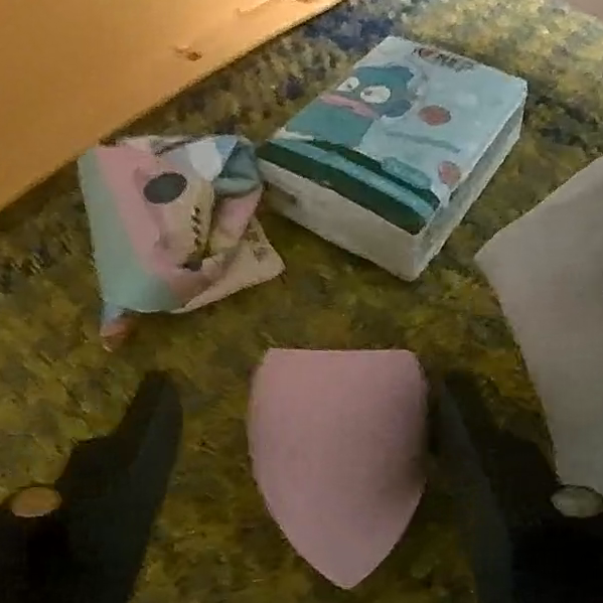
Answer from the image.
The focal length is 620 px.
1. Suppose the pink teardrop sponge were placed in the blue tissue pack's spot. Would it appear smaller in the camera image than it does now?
Yes
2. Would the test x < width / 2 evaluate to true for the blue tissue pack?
No
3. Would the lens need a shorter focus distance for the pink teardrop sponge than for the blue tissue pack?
Yes
